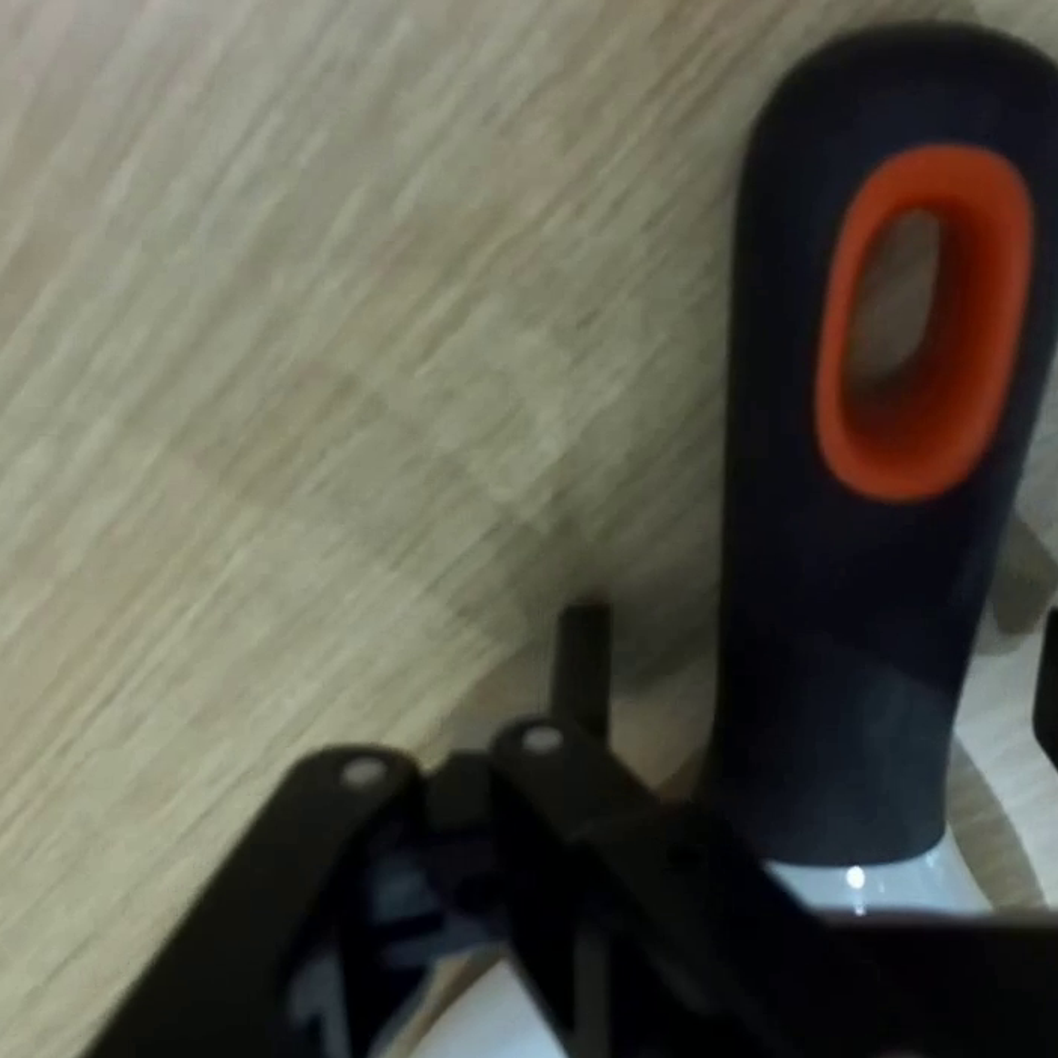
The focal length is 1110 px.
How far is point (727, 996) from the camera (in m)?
0.078
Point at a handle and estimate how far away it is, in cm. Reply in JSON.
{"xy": [923, 118], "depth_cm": 10.9}
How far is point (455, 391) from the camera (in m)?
0.145
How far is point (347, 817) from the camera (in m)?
0.106
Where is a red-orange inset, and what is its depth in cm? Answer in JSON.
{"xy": [903, 439], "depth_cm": 12.7}
